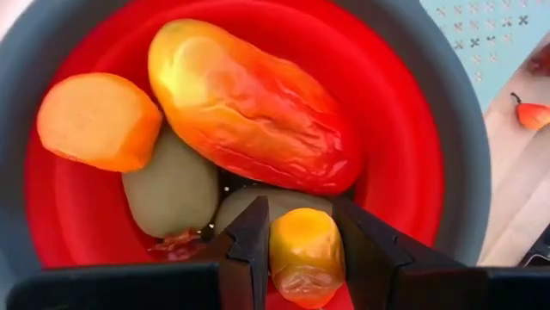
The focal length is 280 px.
How much distance separates the camera from the orange chunk at (x=98, y=120)? Reply in plain English.
Answer:
It's about 105 mm away.
Say how far the orange chunk at (x=98, y=120) is from the small yellow-orange fruit at (x=306, y=257). Reply in plain English.
Answer:
Estimated: 91 mm.
Given the small yellow-orange fruit at (x=306, y=257) and the surface at (x=481, y=77), return the one closer to the camera. Reply in plain English.
Answer:
I'd say the small yellow-orange fruit at (x=306, y=257).
